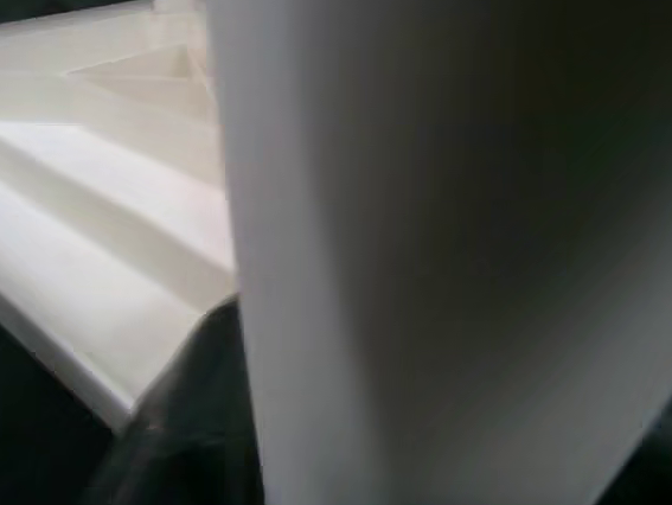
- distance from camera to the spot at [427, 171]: 1.9 in
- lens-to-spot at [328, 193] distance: 2.1 in
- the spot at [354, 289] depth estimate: 2.2 in
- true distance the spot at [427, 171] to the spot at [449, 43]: 0.5 in
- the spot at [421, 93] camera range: 1.8 in
